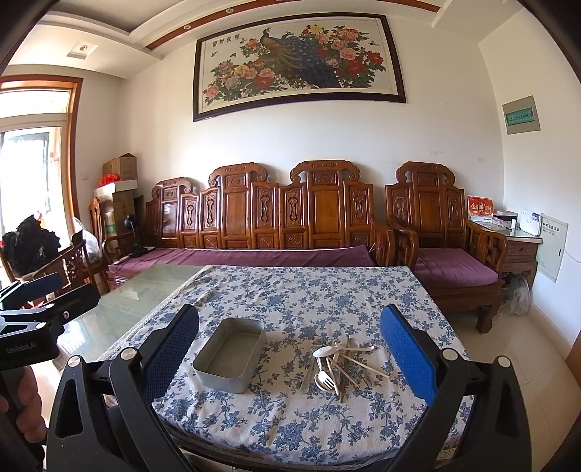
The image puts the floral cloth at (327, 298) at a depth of 76cm.
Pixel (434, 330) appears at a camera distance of 51cm.
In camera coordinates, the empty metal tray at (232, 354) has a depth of 51cm.
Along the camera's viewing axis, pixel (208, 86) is 157cm out.
